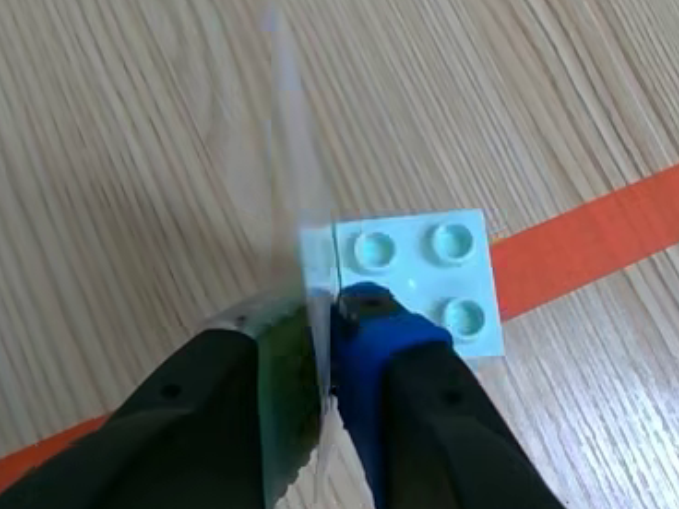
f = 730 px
(1) From where this photo was taken, how far away is the base block seen at <425, 279>, in cm?
Solution: 18 cm
(2) Need depth of the card seen at <299, 168> from the camera. In cm, please.
Solution: 20 cm
(3) Estimate the distance from the camera to pixel <24, 176>. In cm, please.
Solution: 20 cm
(4) Which of pixel <35, 425> and pixel <227, 434> is at the greater distance from the camera?
Solution: pixel <35, 425>
(5) Pixel <395, 0> closer than 39 cm to the lens?
Solution: yes
